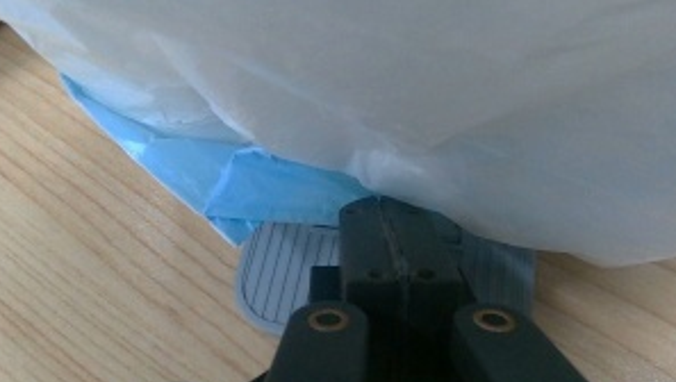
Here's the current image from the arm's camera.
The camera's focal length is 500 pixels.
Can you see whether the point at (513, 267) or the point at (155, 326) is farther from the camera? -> point at (155, 326)
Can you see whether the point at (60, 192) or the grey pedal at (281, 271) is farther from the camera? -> point at (60, 192)
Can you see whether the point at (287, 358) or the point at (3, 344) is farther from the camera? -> point at (3, 344)
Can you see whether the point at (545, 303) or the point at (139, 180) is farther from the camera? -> point at (139, 180)
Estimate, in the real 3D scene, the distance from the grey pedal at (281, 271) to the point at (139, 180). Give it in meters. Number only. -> 0.070
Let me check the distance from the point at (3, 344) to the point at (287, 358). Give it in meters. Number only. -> 0.105
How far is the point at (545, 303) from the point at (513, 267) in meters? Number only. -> 0.024
